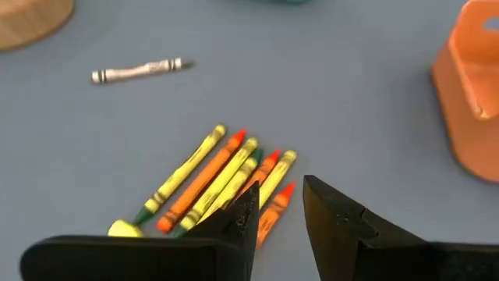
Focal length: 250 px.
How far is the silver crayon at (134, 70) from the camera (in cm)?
22.1
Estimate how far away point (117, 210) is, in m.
0.164
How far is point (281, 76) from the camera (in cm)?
23.8
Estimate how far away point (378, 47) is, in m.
0.268
